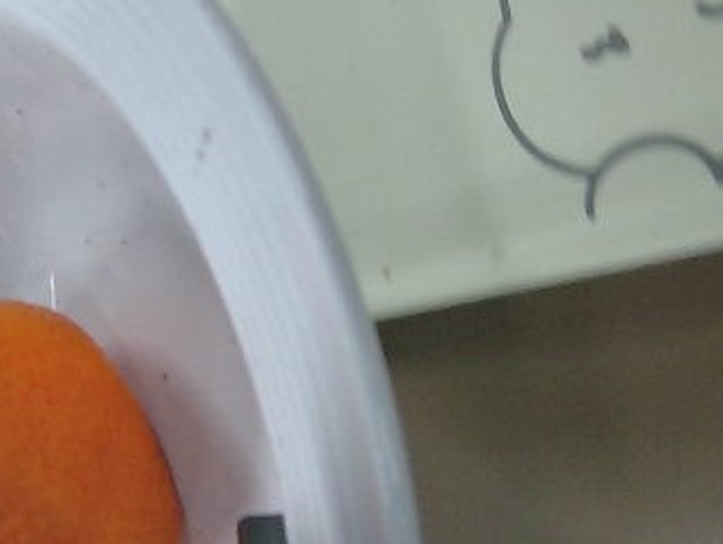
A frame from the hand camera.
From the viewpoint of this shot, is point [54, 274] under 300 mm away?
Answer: yes
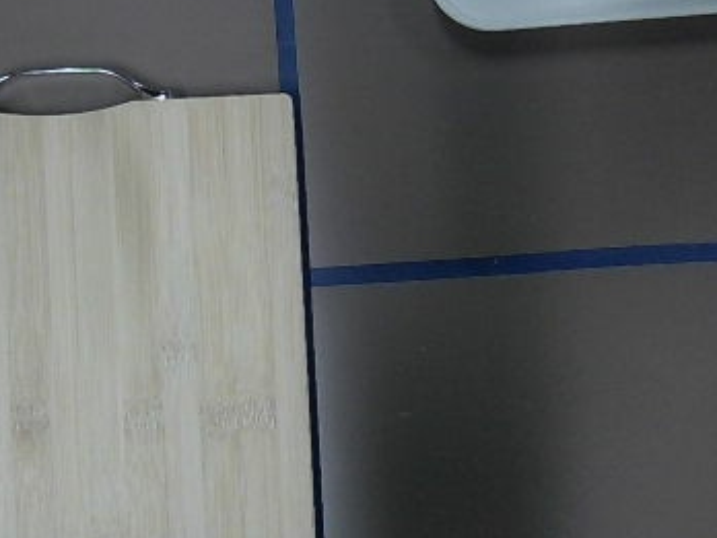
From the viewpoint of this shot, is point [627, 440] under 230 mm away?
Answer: no
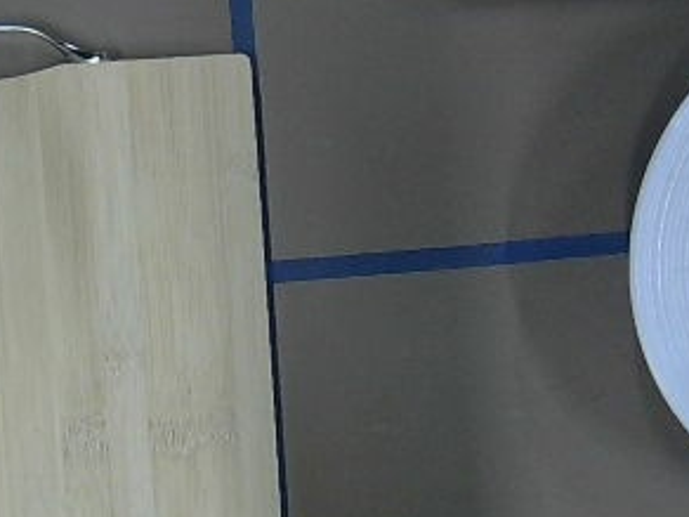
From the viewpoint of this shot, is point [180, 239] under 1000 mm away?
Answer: yes
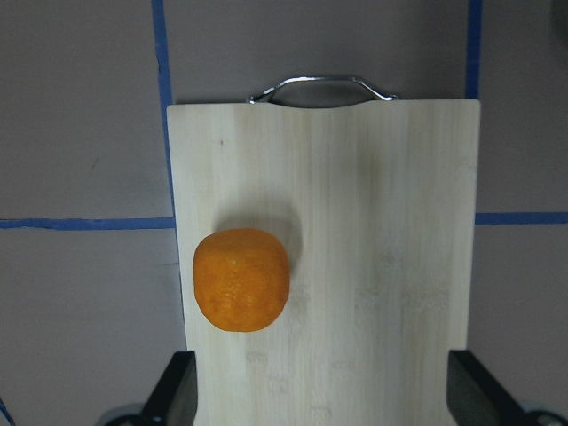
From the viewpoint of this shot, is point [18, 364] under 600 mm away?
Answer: yes
